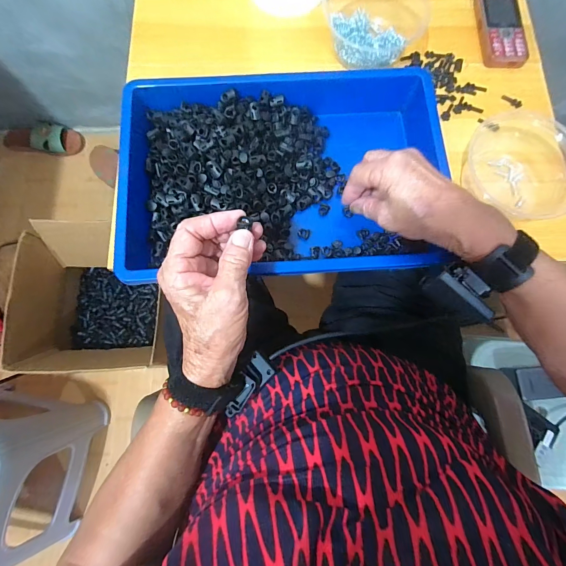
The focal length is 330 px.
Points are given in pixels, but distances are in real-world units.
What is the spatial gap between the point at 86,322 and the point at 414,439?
83.4cm

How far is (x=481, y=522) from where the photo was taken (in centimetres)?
21.6

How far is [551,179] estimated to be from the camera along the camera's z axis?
1.364 ft

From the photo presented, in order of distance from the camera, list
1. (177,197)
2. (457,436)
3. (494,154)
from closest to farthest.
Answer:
(457,436), (177,197), (494,154)

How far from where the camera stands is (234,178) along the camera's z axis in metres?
0.37

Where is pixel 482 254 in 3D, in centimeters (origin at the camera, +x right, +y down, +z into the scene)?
(17.4, -2.5, 28.5)

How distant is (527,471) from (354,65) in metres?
0.54

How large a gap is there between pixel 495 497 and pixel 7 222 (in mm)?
1305

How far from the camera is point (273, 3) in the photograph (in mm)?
488

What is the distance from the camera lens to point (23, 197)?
3.445 feet

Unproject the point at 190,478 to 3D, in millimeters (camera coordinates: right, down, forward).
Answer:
(-86, 182, 304)

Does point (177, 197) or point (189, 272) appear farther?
point (177, 197)

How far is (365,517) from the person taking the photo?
0.23 m

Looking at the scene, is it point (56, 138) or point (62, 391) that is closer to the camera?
point (62, 391)

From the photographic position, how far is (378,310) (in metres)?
0.46

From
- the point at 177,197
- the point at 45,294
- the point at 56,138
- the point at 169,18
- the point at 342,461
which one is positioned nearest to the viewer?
the point at 342,461

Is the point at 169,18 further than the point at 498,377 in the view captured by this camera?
Yes

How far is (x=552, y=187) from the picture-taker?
1.359 ft

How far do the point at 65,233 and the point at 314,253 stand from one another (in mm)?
687

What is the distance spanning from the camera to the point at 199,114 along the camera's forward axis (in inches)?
15.91

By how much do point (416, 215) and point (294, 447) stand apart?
0.23 metres

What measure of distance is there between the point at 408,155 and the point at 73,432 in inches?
33.51

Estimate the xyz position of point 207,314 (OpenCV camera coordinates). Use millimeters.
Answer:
(-59, 25, 256)
